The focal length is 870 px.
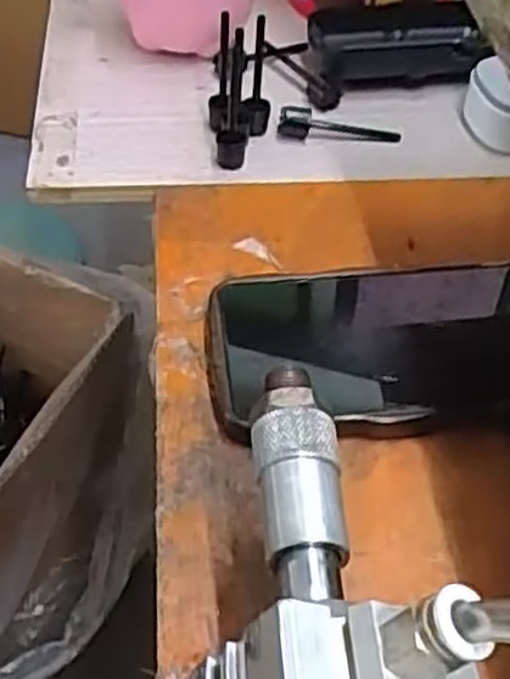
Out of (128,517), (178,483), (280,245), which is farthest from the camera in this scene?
(128,517)

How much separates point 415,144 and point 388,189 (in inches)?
1.99

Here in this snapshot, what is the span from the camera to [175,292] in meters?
0.372

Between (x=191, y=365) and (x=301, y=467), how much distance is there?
0.409 ft

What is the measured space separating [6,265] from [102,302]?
10.8cm

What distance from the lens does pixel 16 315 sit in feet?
2.761

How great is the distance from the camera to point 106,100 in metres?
0.471

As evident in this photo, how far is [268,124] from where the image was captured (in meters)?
0.451

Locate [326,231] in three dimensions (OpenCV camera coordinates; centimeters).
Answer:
(3.3, -4.9, 39.9)

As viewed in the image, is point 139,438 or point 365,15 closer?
point 365,15

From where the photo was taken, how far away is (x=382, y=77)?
0.488m

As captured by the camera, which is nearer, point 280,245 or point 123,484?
point 280,245

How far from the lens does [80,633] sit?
2.268 ft

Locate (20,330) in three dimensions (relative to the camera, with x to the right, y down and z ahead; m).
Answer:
(-0.237, -0.009, 0.862)

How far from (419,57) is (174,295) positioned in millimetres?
225

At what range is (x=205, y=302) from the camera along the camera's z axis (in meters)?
0.366

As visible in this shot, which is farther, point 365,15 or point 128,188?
point 365,15

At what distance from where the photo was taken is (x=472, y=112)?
47.2 centimetres

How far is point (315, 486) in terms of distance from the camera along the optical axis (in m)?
0.227

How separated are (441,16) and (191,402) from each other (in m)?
0.296

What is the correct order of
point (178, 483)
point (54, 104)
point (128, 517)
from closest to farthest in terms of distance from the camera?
point (178, 483), point (54, 104), point (128, 517)

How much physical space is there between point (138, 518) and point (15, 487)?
12.8cm

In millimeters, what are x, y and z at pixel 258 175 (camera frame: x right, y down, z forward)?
(2, -82, 436)
